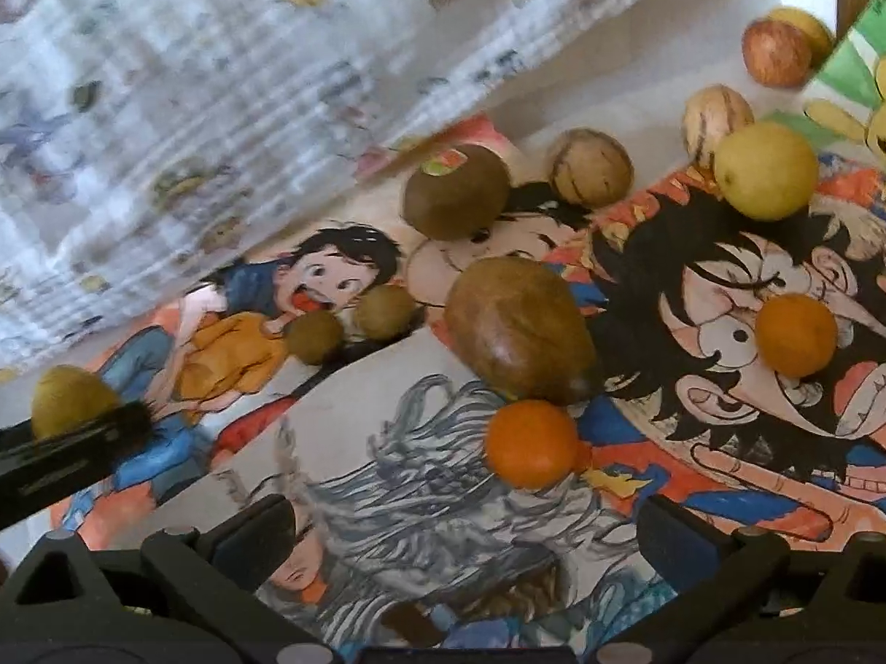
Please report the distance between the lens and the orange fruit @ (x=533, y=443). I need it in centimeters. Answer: Roughly 19.2 centimeters.
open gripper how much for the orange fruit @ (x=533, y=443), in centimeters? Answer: Roughly 3.5 centimeters.
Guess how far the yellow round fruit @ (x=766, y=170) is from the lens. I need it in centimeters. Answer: Roughly 24.0 centimeters.
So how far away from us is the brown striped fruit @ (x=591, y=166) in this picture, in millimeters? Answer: Roughly 282 millimeters.
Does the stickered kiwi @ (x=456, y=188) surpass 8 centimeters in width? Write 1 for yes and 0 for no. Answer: 0
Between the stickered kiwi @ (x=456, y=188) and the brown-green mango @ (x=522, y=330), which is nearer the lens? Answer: The brown-green mango.
